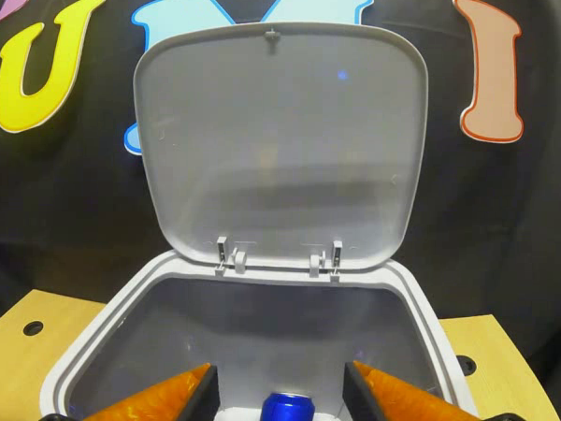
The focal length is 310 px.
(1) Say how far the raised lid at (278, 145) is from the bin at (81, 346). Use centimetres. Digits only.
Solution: 18.7
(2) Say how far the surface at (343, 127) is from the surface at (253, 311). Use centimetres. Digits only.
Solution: 17.5
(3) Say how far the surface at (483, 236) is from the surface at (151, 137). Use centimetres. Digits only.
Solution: 53.7
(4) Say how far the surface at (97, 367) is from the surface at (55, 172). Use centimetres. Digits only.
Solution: 51.2
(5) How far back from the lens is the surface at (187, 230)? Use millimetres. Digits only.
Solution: 220
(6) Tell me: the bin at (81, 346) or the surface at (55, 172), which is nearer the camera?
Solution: bin at (81, 346)
